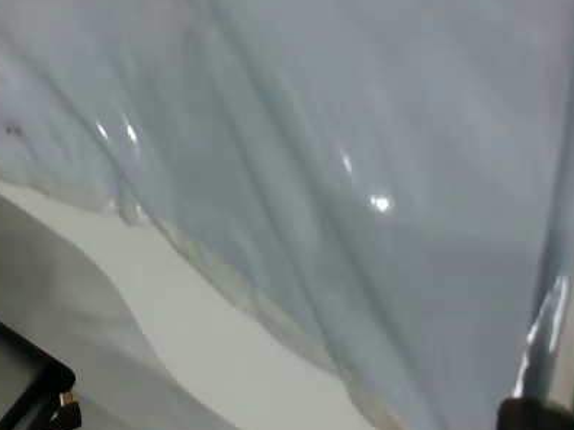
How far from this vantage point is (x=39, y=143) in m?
0.258

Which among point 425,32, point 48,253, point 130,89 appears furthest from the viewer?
point 48,253

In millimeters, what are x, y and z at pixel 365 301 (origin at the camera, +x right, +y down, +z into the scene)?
(22, 25, 253)

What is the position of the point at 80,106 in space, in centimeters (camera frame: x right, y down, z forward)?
(-5.9, -3.1, 24.9)

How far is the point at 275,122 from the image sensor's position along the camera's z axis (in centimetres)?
23.7

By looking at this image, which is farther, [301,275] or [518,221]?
[301,275]

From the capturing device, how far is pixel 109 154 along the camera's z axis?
0.834ft

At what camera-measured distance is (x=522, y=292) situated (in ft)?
0.795

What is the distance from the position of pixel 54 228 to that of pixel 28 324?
26.2cm

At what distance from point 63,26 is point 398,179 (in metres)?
0.100

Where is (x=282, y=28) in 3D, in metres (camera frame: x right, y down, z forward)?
(-0.001, -0.047, 0.225)

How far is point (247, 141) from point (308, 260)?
40 millimetres

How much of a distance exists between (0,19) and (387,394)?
0.508 feet

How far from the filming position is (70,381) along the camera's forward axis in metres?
0.522

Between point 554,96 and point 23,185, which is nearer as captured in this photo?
point 554,96

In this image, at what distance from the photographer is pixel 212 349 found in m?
0.278

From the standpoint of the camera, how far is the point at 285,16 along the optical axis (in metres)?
0.223

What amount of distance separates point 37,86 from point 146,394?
29.9 centimetres

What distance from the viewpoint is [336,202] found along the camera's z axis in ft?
0.793

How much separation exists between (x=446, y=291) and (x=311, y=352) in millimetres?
48

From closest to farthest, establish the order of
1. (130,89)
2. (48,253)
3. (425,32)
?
(425,32)
(130,89)
(48,253)

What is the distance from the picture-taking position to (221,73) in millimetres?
234
